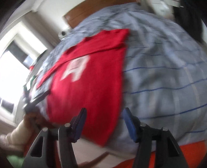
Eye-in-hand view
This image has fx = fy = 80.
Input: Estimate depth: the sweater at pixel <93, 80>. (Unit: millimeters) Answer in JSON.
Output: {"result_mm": 203}
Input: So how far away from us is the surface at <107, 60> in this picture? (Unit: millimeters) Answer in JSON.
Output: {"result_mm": 216}
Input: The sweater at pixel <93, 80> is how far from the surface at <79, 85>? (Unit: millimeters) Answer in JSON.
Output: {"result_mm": 46}
